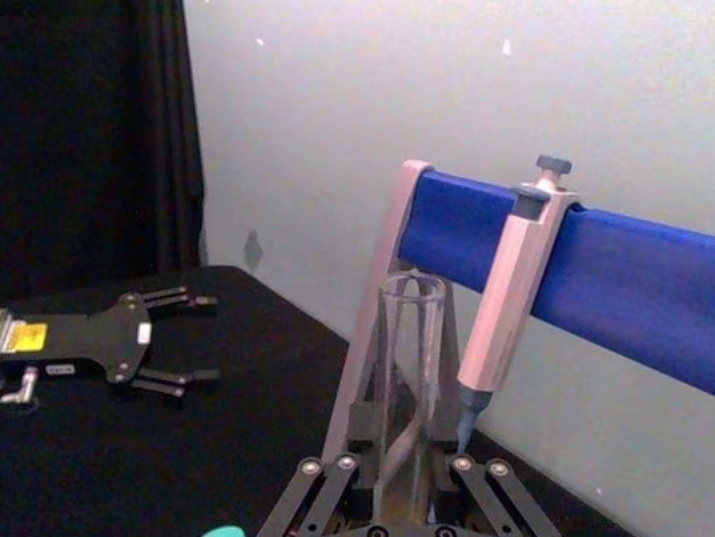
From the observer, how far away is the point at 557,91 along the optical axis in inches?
15.72

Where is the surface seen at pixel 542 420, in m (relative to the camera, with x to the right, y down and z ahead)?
(0.166, 0.136, 0.467)

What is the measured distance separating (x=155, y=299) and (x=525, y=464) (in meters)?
0.36

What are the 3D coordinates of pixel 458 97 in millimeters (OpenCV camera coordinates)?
(94, -159, 480)

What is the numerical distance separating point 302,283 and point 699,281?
592mm

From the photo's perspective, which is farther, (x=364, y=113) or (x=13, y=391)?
(x=364, y=113)

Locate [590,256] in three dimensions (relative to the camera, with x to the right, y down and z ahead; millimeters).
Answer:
(126, -6, 277)

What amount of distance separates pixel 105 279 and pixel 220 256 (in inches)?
8.29

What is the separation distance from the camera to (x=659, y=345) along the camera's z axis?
0.810 ft

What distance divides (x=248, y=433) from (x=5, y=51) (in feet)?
2.33

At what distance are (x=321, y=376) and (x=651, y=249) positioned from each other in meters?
0.43

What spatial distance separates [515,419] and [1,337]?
425 millimetres

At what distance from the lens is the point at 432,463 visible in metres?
0.14

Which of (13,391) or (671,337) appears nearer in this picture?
(671,337)

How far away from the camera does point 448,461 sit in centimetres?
13.7

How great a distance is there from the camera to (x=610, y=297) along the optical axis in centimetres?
26.8

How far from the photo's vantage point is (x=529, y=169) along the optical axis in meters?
0.43

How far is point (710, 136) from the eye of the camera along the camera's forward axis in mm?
322

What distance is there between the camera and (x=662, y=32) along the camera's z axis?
332 millimetres

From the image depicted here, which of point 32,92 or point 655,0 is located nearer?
point 655,0

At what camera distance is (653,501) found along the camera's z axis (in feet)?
1.30

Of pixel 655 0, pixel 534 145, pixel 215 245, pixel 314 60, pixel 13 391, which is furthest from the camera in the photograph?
pixel 215 245

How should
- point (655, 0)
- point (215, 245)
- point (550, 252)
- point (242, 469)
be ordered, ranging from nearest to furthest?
point (550, 252) → point (655, 0) → point (242, 469) → point (215, 245)
